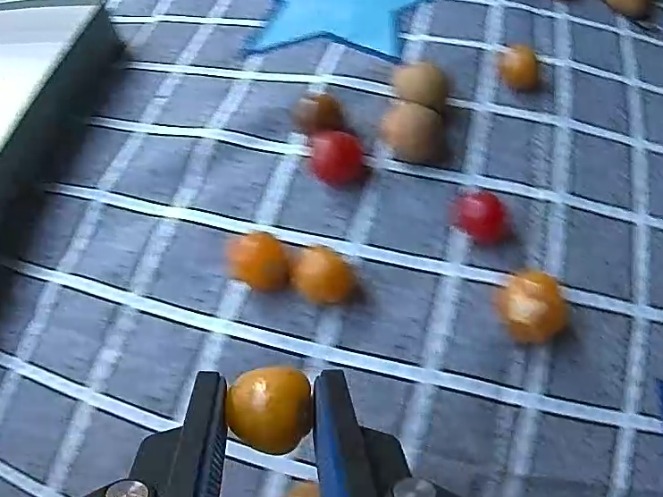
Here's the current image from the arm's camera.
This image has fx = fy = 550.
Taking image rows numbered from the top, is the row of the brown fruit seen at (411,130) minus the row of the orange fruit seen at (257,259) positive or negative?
negative
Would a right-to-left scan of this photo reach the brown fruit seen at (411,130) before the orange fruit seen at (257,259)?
yes
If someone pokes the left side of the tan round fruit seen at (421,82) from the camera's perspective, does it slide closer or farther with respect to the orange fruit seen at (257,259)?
farther
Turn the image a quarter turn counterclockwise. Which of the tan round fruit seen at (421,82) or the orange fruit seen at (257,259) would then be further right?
the orange fruit
